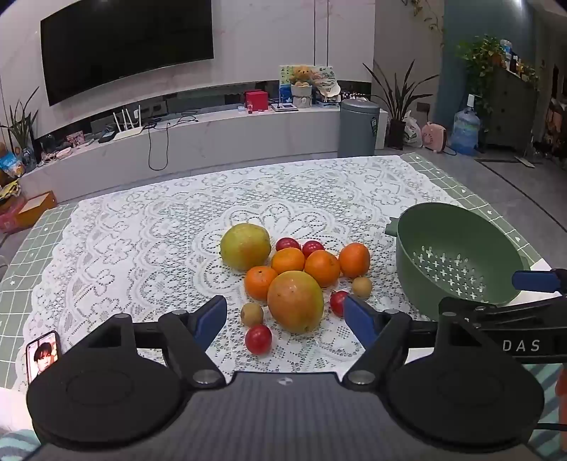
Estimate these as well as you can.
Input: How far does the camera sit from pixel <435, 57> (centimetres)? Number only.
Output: 166
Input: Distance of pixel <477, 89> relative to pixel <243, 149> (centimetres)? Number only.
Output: 230
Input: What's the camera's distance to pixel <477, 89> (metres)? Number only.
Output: 1.74
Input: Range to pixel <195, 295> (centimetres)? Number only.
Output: 33
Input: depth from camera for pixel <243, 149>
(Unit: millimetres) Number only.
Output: 1598
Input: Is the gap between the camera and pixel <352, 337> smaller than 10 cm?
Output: No
